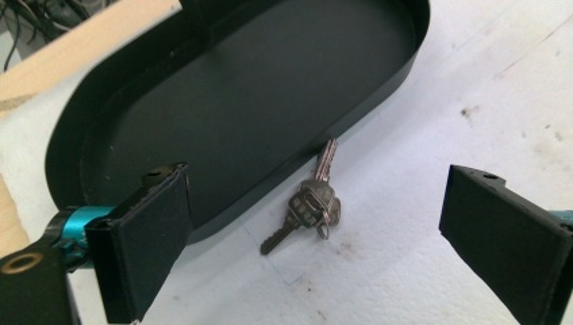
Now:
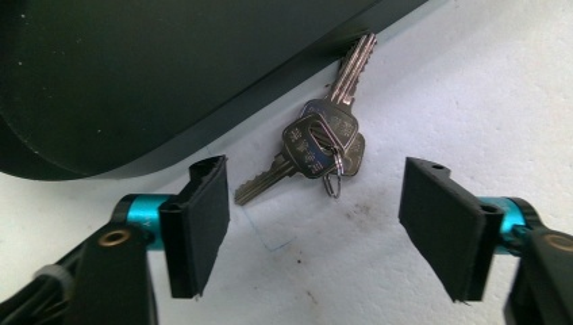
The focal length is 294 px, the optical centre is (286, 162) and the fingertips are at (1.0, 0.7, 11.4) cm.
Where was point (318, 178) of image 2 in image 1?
[314, 229]
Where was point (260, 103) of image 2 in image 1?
[272, 185]
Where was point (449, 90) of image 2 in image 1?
[385, 165]
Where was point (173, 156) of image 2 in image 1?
[219, 224]
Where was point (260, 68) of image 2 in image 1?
[268, 164]
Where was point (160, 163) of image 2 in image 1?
[210, 230]
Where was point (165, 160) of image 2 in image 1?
[216, 227]
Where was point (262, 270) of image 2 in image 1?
[284, 300]
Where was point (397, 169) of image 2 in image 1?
[365, 217]
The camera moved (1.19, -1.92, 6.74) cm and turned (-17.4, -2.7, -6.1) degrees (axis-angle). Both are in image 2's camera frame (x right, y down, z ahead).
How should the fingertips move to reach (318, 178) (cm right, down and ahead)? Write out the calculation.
In image 1: (314, 229)
Lens distortion: small
Without the rotation = (314, 229) rotated by (17.4, 2.7, 6.1) degrees = (325, 142)
Parallax in y = 142 - 178 = -36 px
Pixels from centre = 142 - 162 = -20 px
Depth = (focal length × move down - pixels from centre × move ahead) / parallax = (294 × (-1.92) - (-20) × 6.74) / (-36) = (-564.48 - (-134.8)) / (-36) = -429.68 / (-36) = 11.9 cm
Right of the camera = (x - centre x) × depth / focal length = (318 - 286) × 11.9 / 294 = 1.3 cm
Down from the camera = (y - centre y) × depth / focal length = (178 - 162) × 11.9 / 294 = 0.6 cm
From the fingertips = (right, down, depth) - fingertips = (1.3, 0.6, 11.9) - (1.0, 0.7, 11.4) = (0.3, -0.1, 0.5) cm
If I closed now, would that point be between the fingertips? maybe
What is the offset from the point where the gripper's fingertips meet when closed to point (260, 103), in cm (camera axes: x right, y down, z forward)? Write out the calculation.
In image 1: (272, 185)
Lens distortion: small
Without the rotation = (272, 185) rotated by (17.4, 2.7, 6.1) degrees = (288, 94)
Parallax in x = 288 - 260 = 28 px
Pixels from centre = 288 - 286 = 2 px
Depth = (focal length × move right - pixels from centre × move ahead) / parallax = (294 × 1.19 - 2 × 6.74) / 28 = (349.86 - 13.48) / 28 = 336.38 / 28 = 12.0 cm
Right of the camera = (x - centre x) × depth / focal length = (260 - 286) × 12.0 / 294 = -1.1 cm
Down from the camera = (y - centre y) × depth / focal length = (103 - 162) × 12.0 / 294 = -2.4 cm
From the fingertips = (right, down, depth) - fingertips = (-1.1, -2.4, 12.0) - (1.0, 0.7, 11.4) = (-2.1, -3.1, 0.6) cm
If I closed now, would that point be between the fingertips? no
